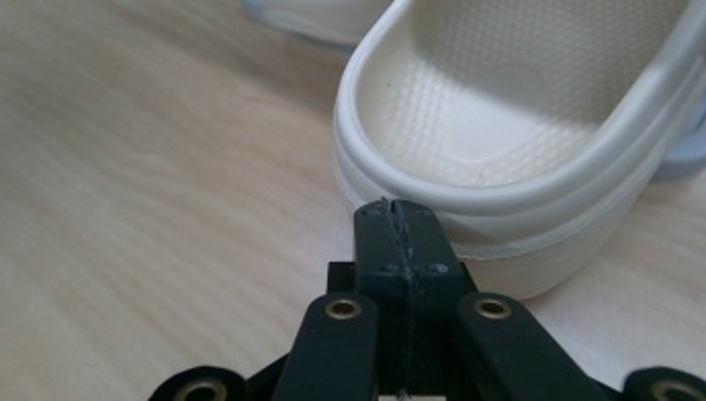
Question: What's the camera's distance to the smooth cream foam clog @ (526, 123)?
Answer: 5.5 inches

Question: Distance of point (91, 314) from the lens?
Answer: 6.9 inches

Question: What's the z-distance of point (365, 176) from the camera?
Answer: 4.7 inches

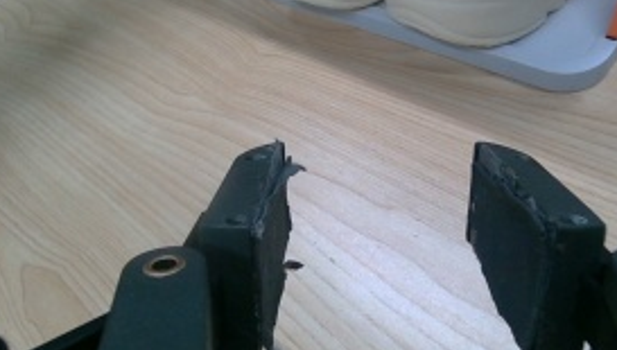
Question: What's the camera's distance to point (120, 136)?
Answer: 12.0 inches

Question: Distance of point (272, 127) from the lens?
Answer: 10.6 inches

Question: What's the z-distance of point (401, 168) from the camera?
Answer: 9.0 inches

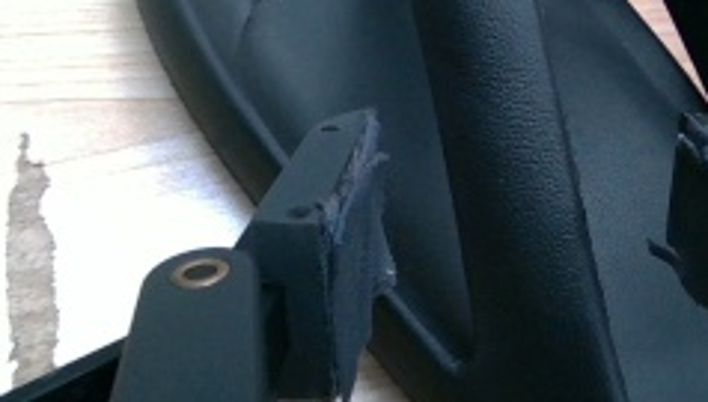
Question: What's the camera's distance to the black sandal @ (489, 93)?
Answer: 3.4 inches

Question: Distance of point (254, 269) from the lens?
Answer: 2.9 inches

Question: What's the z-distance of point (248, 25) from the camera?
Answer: 6.3 inches

